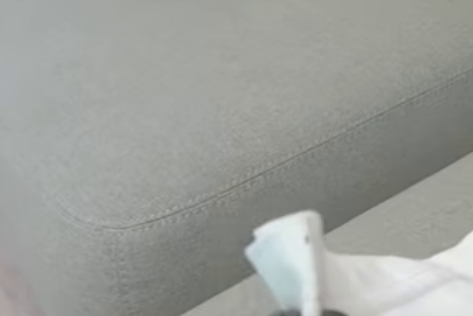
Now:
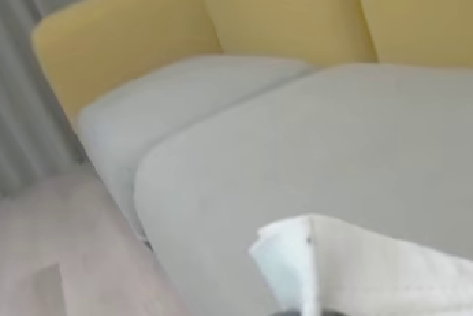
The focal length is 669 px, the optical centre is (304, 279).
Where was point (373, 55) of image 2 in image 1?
out of view
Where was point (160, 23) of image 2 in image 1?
out of view
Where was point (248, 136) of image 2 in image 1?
out of view
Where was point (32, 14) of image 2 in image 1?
out of view
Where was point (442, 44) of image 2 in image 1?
out of view
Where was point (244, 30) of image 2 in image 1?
out of view
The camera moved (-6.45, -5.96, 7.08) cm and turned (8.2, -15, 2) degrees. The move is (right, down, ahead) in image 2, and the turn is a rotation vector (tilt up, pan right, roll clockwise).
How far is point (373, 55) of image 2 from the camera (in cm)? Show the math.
Same point in image 1: out of view, so can't triangulate
Depth by eye ≈ 148.8 cm
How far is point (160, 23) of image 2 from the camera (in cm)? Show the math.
Same point in image 1: out of view, so can't triangulate
Depth by eye ≈ 247.5 cm
